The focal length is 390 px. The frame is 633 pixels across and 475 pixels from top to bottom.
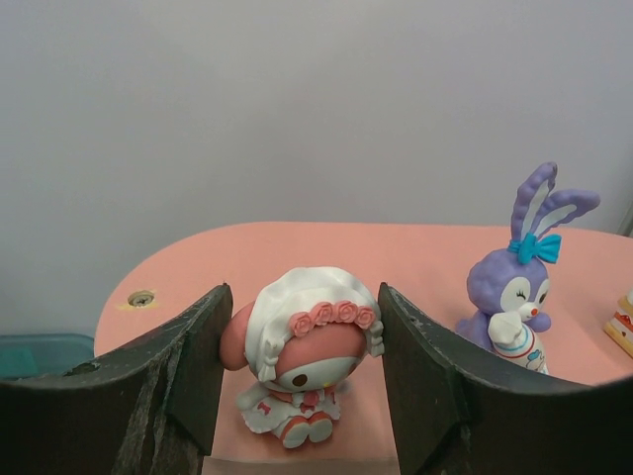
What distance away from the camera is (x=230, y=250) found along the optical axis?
0.25 m

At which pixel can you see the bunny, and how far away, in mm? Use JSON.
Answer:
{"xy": [514, 291], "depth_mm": 155}

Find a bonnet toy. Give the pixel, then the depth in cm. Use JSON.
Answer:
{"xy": [308, 346], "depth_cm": 11.9}

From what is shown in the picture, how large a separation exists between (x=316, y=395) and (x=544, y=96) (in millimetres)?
511

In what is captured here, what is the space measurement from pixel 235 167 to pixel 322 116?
126 mm

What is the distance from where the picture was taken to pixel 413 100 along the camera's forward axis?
0.47 metres

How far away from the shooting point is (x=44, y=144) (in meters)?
0.45

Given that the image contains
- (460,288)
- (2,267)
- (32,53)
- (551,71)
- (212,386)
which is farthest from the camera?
(2,267)

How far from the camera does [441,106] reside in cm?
47.8

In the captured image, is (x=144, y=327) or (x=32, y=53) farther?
(x=32, y=53)

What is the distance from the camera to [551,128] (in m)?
0.51

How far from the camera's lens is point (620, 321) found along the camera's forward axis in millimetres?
194

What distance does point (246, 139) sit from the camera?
0.47 meters

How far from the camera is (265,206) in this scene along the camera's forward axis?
521mm

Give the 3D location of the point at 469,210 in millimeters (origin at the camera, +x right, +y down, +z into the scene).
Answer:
(222, -44, 561)

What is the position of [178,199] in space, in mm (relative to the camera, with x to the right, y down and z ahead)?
(-179, -54, 502)

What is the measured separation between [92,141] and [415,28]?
1.295 ft

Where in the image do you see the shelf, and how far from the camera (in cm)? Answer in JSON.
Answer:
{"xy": [415, 257], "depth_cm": 25.7}

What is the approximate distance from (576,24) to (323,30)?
11.56 inches

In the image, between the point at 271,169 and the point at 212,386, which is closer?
the point at 212,386
